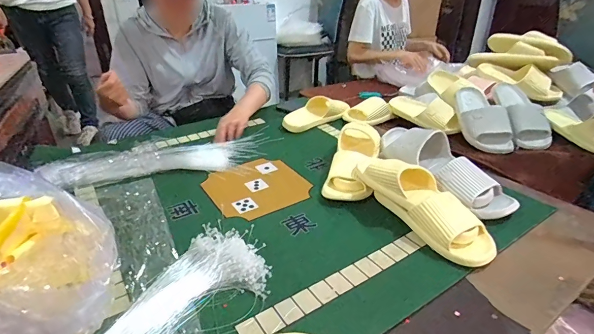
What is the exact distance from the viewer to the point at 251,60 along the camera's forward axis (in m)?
1.254

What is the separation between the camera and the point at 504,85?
1.126 meters

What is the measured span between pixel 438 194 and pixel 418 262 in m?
0.161

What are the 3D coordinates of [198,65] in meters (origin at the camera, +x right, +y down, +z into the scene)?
(-0.360, -0.373, 1.297)

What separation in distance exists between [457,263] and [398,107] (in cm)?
65.6

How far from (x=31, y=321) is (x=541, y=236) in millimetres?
756

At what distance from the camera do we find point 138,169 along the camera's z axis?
832 mm

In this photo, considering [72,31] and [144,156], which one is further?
[72,31]

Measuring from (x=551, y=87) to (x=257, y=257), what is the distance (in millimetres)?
1213

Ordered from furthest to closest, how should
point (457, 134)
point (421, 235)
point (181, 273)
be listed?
point (457, 134) → point (421, 235) → point (181, 273)

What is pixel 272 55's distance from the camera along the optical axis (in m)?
2.670

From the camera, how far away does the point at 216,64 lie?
4.319ft

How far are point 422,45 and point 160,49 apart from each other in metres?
1.336

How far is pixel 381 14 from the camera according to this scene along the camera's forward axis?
167.7cm

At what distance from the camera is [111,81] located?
1.027 metres

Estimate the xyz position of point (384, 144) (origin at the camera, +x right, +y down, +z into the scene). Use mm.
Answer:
(211, -54, 853)

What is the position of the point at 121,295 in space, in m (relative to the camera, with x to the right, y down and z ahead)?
(-0.263, 0.192, 0.532)

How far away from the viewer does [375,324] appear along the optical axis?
0.502m

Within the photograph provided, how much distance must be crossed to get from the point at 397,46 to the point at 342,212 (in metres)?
1.422

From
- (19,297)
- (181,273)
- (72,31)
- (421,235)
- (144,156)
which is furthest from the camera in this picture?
(72,31)

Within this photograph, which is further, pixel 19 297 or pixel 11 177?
pixel 11 177

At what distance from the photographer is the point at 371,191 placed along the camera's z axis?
0.739m
